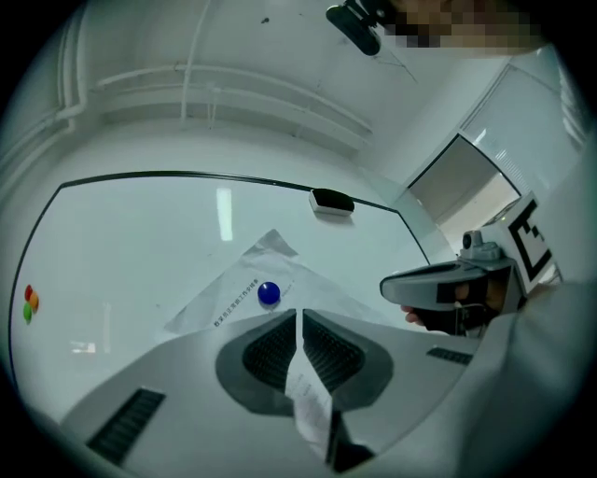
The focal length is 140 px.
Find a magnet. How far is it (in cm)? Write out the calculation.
Location: (269, 292)
Endpoints: (269, 281), (269, 305)
Size in the image = 305 - 281 = 24 px
Physical size ≈ 3.1 cm
Depth = focal length * physical size / size in the image = 140 * 3.1 / 24 = 18.1 cm
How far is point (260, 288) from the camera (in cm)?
17.0
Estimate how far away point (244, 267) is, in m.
0.18
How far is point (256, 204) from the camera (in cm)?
25.8
